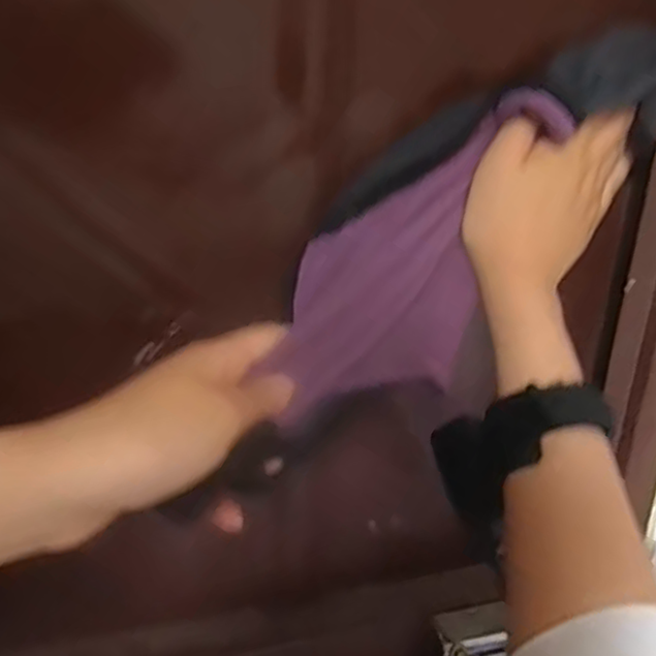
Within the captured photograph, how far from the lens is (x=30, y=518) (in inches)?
8.78

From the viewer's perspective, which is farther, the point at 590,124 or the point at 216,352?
the point at 590,124

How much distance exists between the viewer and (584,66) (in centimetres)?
36.4

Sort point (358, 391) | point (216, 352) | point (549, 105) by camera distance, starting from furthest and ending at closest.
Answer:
point (549, 105) > point (358, 391) > point (216, 352)

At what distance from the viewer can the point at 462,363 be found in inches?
17.42

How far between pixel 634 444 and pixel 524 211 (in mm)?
190

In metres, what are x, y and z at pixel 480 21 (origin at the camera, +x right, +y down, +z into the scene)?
(0.082, -0.165, 0.385)

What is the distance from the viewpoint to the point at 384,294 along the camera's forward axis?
1.106ft

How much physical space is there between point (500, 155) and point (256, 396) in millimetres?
182

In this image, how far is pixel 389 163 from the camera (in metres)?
0.36

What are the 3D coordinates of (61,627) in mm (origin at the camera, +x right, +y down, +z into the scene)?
(-174, 195, 466)

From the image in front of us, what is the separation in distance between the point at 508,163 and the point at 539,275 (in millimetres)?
60

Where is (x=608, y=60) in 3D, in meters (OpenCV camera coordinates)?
(0.144, -0.137, 0.363)

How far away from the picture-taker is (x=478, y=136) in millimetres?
364

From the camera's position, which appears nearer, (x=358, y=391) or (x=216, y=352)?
(x=216, y=352)

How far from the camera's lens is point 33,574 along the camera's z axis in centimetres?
45.8

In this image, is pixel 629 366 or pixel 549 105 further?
pixel 629 366

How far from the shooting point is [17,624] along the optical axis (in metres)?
0.45

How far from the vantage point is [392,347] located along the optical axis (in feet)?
1.12

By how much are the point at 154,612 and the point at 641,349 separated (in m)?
0.36

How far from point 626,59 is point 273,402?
251 mm

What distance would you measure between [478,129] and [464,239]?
0.06 m

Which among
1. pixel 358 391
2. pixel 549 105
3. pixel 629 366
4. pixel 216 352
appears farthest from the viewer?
pixel 629 366
